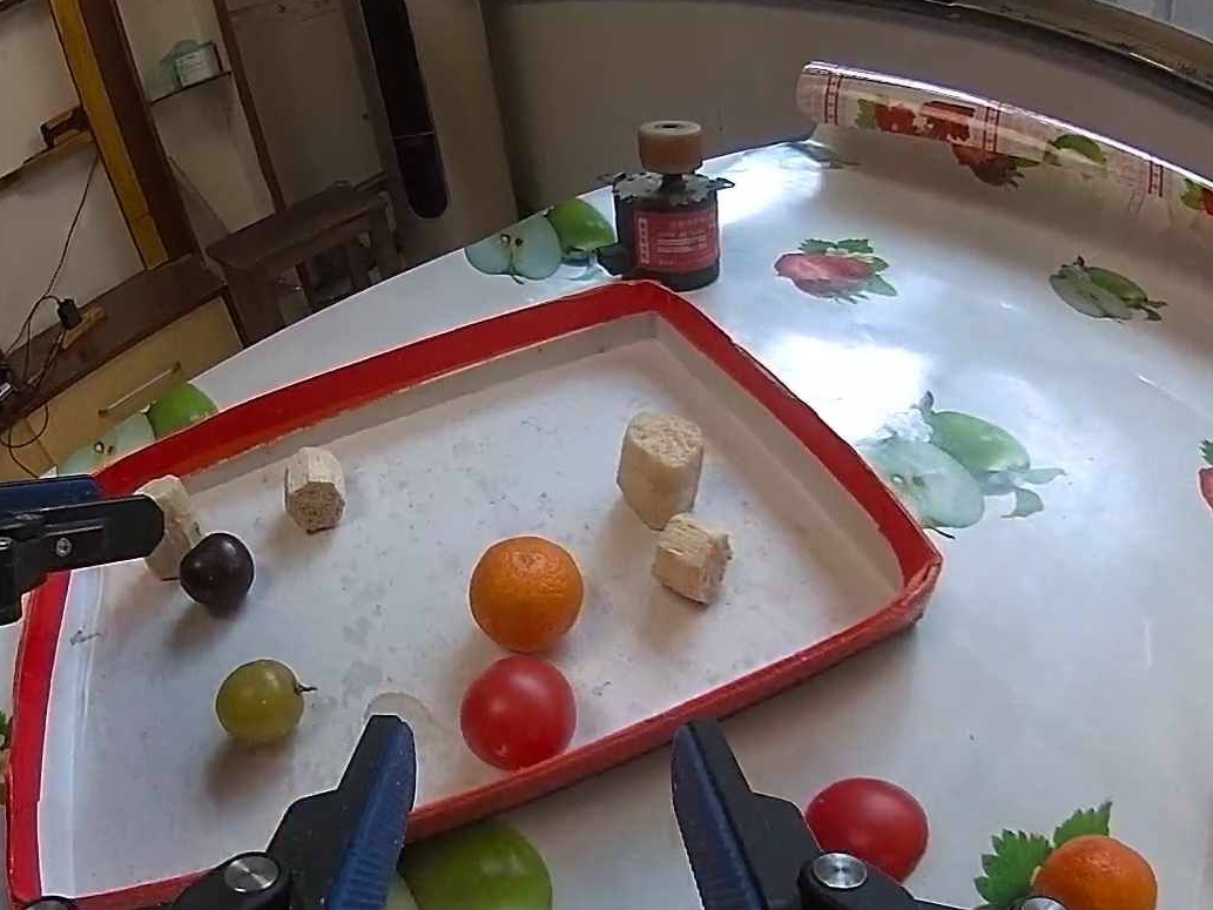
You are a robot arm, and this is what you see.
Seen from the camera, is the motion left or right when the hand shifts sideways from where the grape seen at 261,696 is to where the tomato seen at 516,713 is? right
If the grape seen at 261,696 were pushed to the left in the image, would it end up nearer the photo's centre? no
